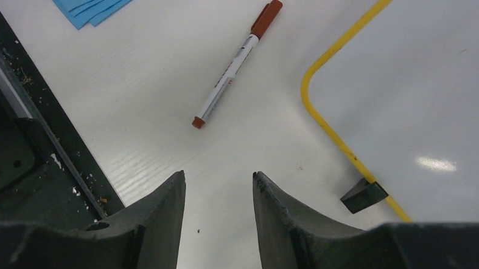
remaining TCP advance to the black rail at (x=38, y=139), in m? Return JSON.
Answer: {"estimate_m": 0.066}
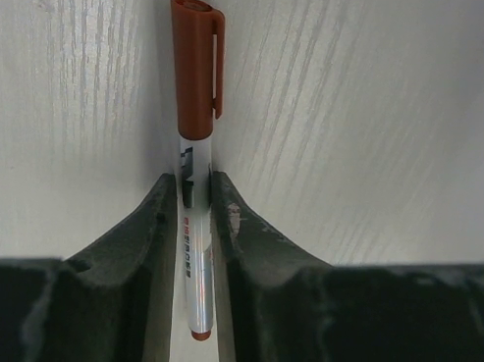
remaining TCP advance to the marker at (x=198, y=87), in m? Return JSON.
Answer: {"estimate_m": 0.009}
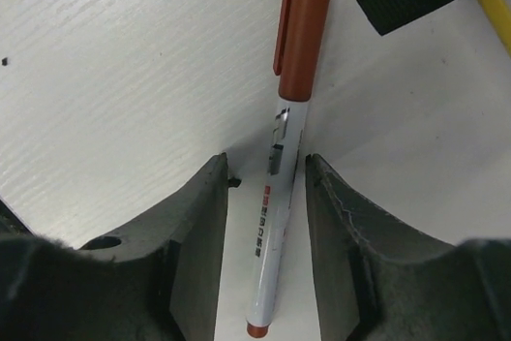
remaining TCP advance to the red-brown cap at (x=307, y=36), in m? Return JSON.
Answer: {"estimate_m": 0.020}
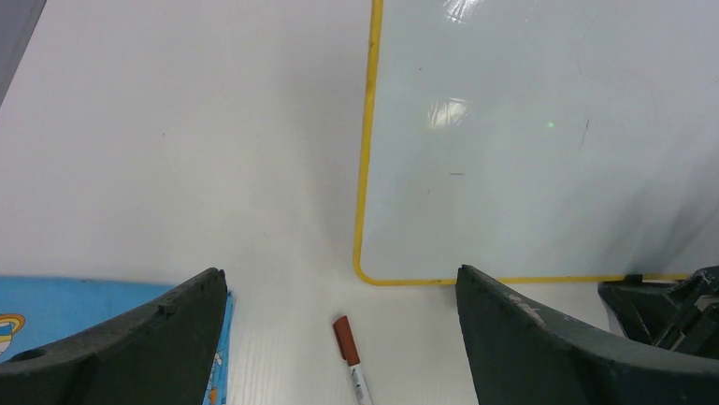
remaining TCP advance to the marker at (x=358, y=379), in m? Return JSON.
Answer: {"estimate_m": 0.035}
